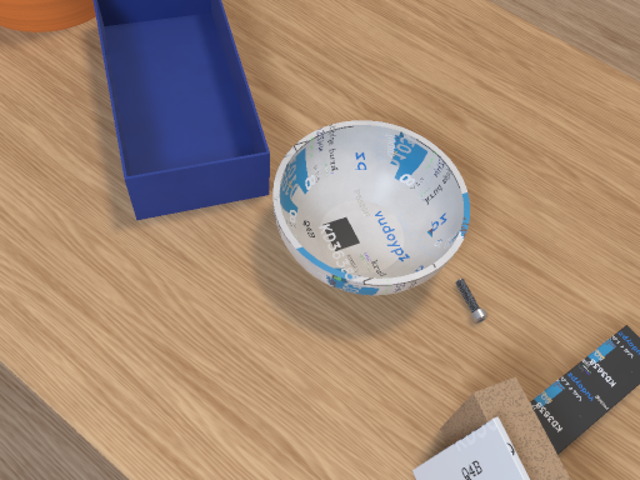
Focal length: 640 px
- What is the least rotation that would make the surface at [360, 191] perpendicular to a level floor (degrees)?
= 54
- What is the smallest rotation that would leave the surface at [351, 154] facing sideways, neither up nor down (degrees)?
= 28
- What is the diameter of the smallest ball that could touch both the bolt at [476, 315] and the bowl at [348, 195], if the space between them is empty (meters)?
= 0.029
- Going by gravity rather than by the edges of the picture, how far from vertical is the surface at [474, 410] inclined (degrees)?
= 1
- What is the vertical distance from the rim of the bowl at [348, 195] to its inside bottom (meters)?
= 0.058
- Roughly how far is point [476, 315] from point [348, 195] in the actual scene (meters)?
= 0.149
